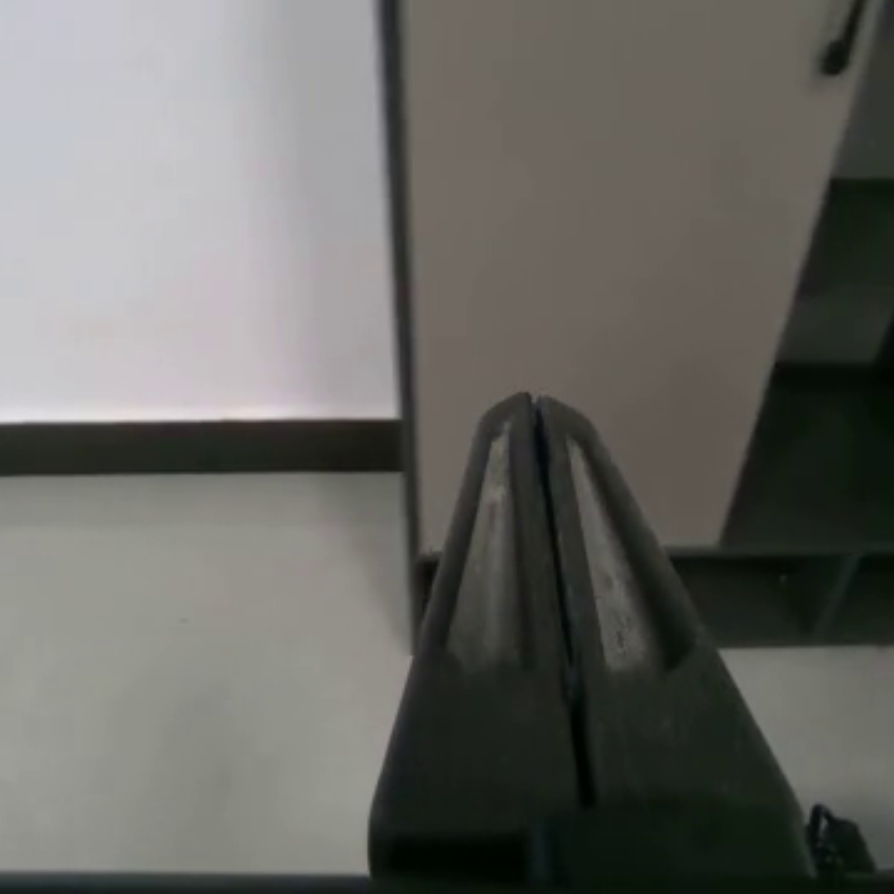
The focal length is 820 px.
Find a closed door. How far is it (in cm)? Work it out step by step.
Location: (597, 224)
Edge pixels: (410, 275), (798, 275)
Span in pixels = 798 − 410 = 388 px
True span ≈ 17.8 cm
Distance from the camera = focal length × true span ÷ span in pixels = 820 × 17.8 ÷ 388 = 37.6 cm
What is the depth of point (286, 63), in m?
0.49
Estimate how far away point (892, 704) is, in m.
0.55
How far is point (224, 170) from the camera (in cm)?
52.7
